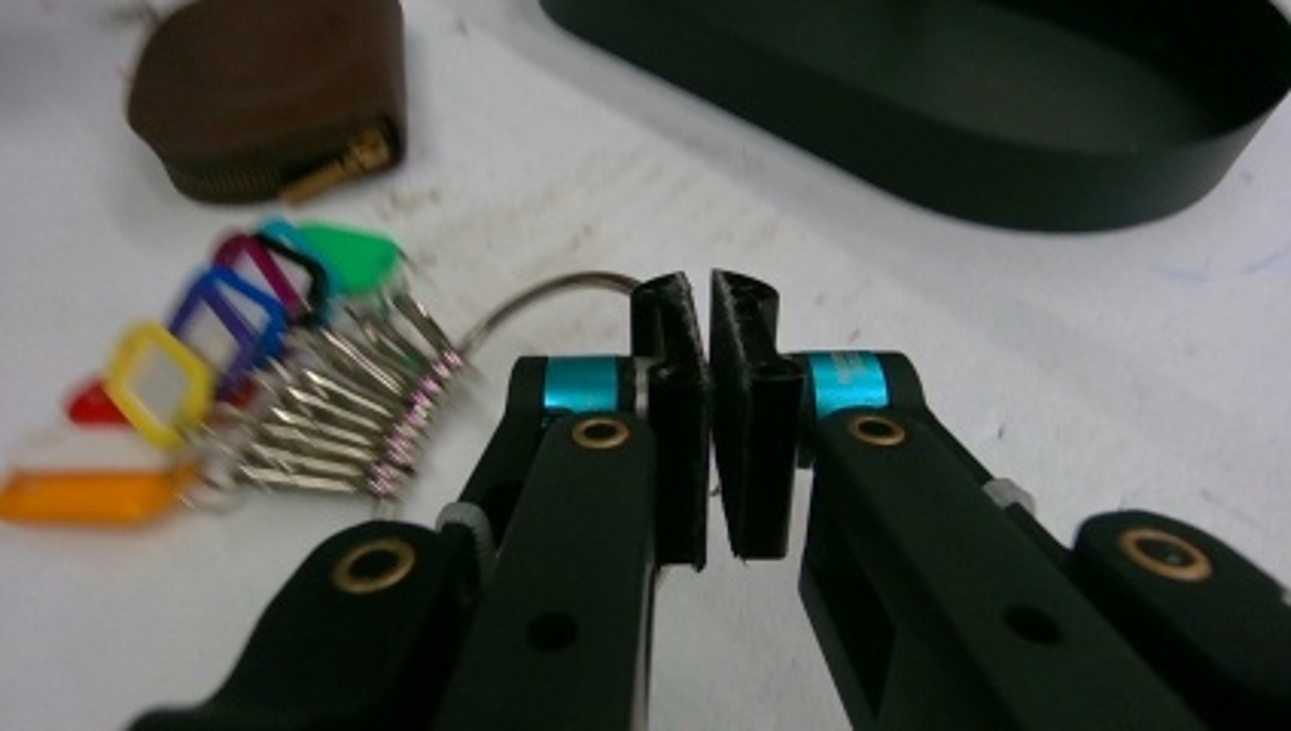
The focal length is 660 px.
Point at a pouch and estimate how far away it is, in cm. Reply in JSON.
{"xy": [266, 114], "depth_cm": 20.5}
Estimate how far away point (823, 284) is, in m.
0.187
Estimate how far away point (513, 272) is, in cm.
19.5
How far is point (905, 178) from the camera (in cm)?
20.1
